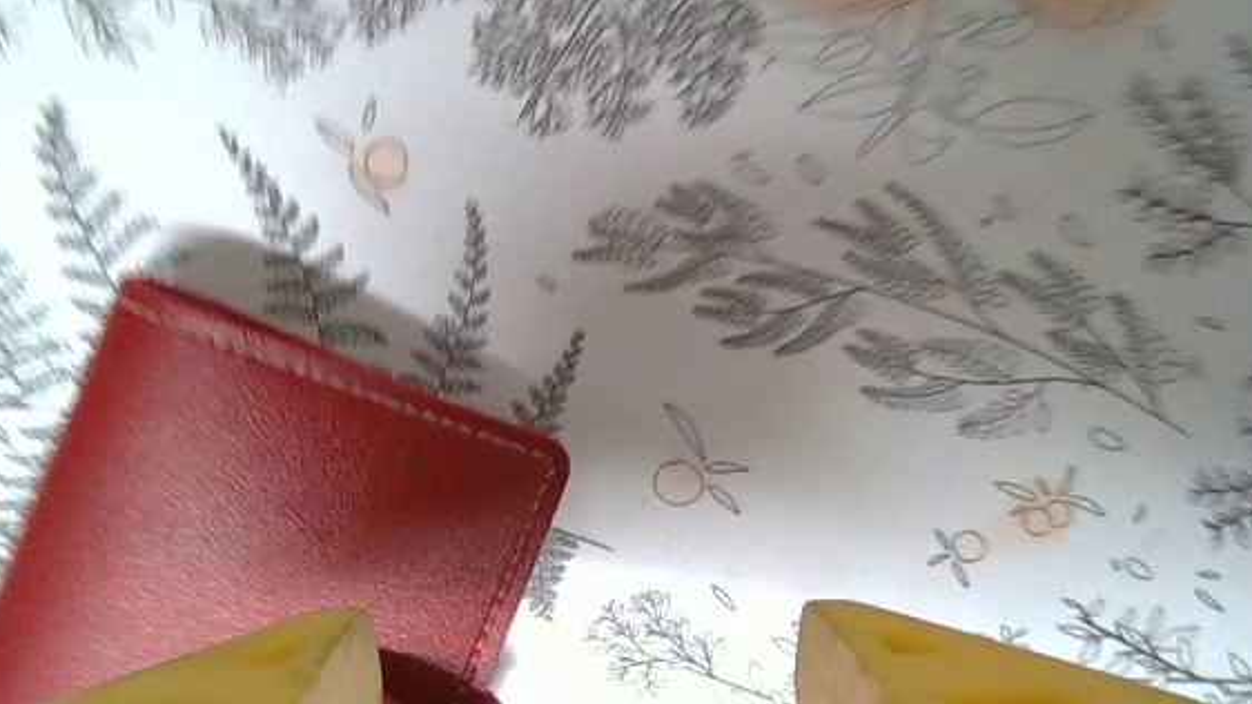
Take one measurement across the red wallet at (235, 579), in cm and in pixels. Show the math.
Real span ≈ 7.9 cm
Edges: (37, 501), (486, 680)
Apparent span = √((486 − 37)² + (680 − 501)²) = 483 px
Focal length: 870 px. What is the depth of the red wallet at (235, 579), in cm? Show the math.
Distance = focal length × real span ÷ apparent span = 870 × 7.9 ÷ 483 = 14.2 cm
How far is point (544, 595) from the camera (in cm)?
14.9
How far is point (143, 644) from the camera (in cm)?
13.9
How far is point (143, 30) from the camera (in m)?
0.145
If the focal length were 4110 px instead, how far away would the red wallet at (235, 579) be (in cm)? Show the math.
Distance = focal length × real span ÷ apparent span = 4110 × 7.9 ÷ 483 = 67.2 cm
